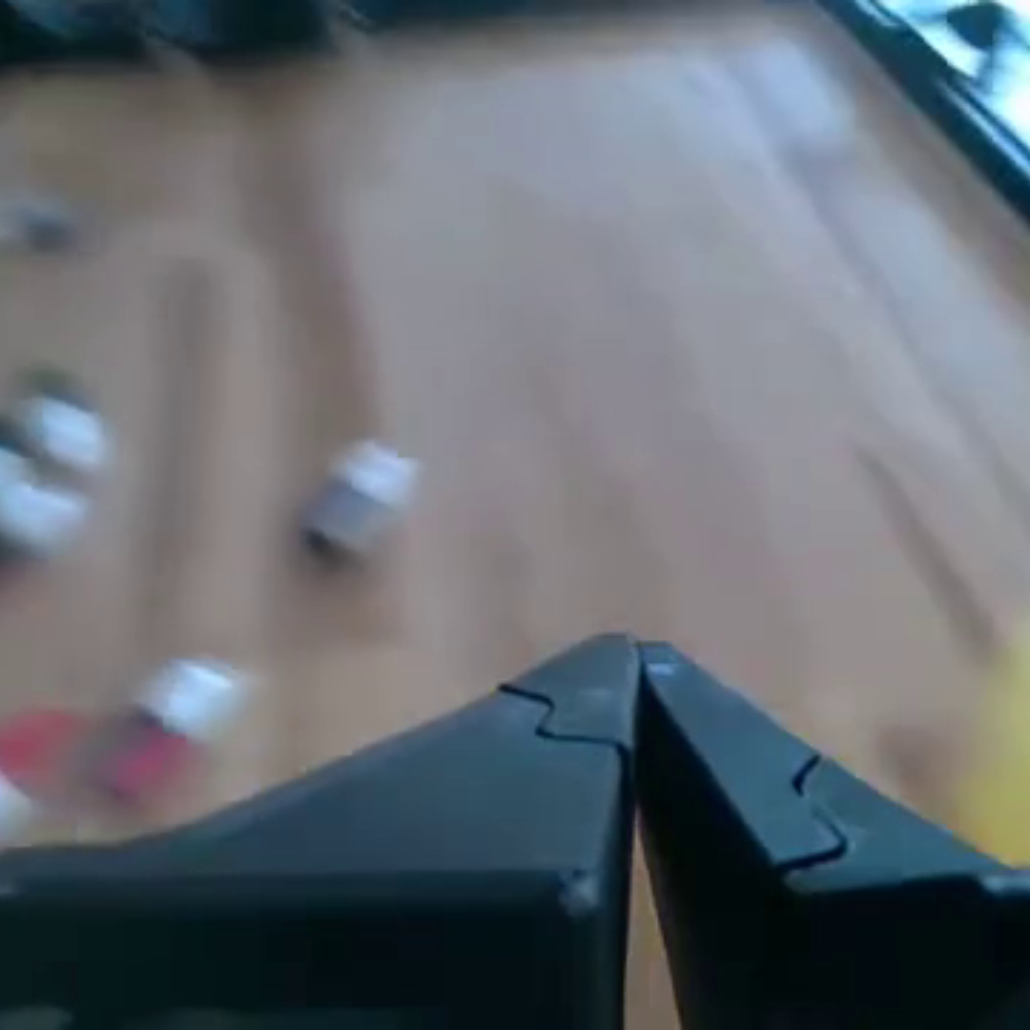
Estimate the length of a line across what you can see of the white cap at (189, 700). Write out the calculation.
Actual size ≈ 2.5 cm
Edges: (172, 727), (216, 661)
Size in pixels = √((216 - 172)² + (727 - 661)²) = 79 px
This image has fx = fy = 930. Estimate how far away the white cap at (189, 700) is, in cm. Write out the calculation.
Depth = focal length · actual size / size in pixels = 930 · 2.5 / 79 = 29.4 cm
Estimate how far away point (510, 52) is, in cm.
58.3
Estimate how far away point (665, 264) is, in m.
0.437
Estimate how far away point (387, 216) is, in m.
0.468
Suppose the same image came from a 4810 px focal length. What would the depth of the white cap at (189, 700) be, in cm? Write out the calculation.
Depth = focal length · actual size / size in pixels = 4810 · 2.5 / 79 = 152.2 cm
